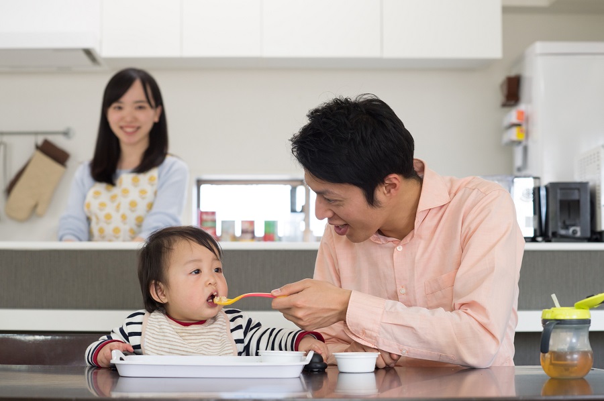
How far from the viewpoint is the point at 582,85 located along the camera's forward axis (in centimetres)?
377

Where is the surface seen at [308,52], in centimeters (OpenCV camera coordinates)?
(3, -80, 373)

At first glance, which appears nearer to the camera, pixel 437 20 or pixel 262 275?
pixel 262 275

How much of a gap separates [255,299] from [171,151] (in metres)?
2.08

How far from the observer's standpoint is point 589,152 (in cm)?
304

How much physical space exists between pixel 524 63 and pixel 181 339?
3.13 m

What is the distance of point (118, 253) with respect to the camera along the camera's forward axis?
7.38 feet

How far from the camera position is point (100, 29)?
369cm

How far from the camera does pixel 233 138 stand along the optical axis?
13.7 feet

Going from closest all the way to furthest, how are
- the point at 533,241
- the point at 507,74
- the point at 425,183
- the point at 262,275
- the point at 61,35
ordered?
1. the point at 425,183
2. the point at 262,275
3. the point at 533,241
4. the point at 61,35
5. the point at 507,74

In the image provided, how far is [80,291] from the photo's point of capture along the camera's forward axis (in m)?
2.25

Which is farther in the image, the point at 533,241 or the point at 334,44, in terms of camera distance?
the point at 334,44

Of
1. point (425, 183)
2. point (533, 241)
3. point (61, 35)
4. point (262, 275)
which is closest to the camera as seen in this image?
point (425, 183)

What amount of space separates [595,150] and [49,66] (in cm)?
293

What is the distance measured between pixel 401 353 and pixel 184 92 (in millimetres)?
3176

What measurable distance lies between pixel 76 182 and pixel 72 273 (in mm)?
403

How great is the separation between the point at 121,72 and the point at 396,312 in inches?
67.0

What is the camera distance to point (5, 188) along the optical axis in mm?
4129

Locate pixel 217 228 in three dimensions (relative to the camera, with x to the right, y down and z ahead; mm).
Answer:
(-520, 170, 4207)

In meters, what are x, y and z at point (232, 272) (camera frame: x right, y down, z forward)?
(-0.23, 0.24, 2.25)

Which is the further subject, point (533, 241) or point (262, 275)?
point (533, 241)

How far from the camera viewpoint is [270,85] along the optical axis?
13.8 ft

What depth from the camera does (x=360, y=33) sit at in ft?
12.3
